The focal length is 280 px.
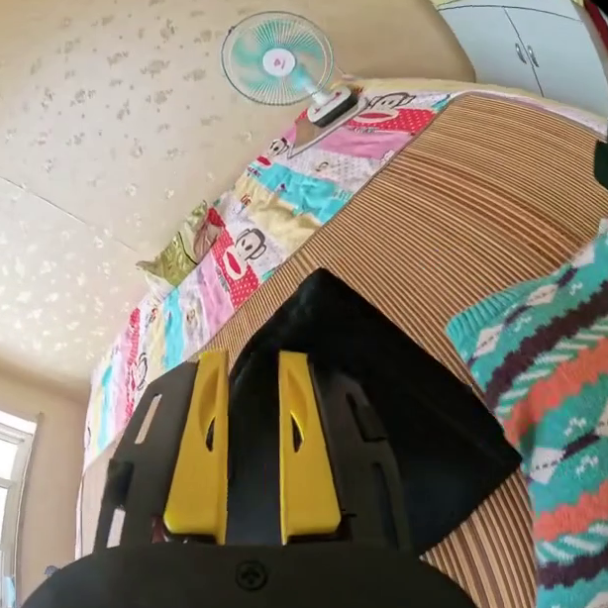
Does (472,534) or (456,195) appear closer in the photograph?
(472,534)

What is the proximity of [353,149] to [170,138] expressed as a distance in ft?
3.092

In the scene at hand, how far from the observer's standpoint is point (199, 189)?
4.675 ft

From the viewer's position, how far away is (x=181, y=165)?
51.73 inches

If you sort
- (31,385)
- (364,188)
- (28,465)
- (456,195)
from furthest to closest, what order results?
(31,385) → (28,465) → (364,188) → (456,195)

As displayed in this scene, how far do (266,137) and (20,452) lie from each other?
2.872 m

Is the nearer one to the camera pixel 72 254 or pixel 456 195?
pixel 456 195

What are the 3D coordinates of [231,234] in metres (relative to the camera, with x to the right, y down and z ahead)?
(-0.302, -0.308, 1.167)

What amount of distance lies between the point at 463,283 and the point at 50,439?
2643 mm

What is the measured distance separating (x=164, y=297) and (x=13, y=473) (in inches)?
77.28

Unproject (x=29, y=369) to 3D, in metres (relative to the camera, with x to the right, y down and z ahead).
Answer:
(-2.242, 0.426, 1.498)

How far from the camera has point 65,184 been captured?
107.8 centimetres

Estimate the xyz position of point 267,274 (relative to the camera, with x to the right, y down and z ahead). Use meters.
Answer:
(-0.105, -0.089, 0.830)

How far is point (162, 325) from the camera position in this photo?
1.191 meters

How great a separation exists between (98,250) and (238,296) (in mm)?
1127

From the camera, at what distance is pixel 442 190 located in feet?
1.824

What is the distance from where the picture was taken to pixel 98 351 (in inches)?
67.34

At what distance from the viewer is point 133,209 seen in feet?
4.347

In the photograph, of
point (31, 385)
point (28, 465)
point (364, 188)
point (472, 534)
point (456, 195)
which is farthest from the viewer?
point (31, 385)

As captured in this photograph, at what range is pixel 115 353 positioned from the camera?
1.525 m

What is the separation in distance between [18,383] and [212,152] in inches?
91.78

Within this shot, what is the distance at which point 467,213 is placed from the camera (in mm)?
489
